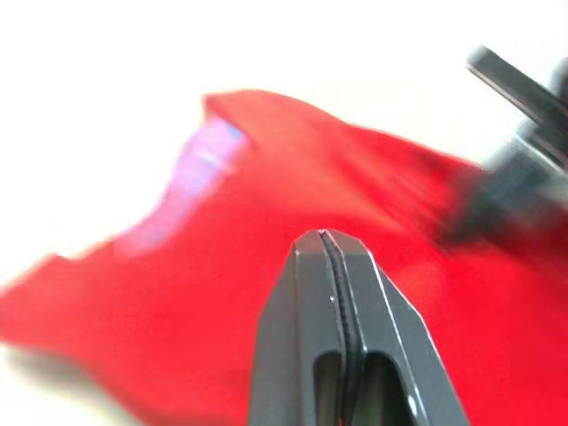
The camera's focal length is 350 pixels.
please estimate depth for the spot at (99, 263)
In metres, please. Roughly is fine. ~0.14 metres
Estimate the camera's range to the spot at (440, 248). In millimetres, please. ~158 millimetres
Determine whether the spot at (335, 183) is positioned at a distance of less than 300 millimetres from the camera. yes
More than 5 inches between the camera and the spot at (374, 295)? no
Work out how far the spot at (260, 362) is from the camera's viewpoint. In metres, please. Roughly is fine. ~0.06 metres
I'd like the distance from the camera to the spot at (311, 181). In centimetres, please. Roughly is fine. ~18 centimetres
